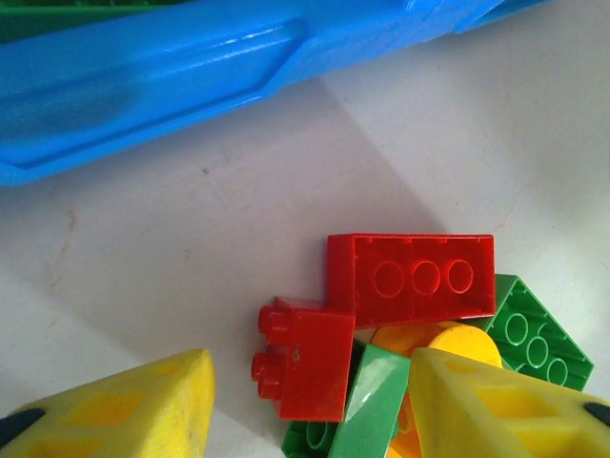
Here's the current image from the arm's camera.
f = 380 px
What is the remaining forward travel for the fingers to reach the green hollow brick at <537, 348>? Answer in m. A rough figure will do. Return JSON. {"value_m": 0.05}
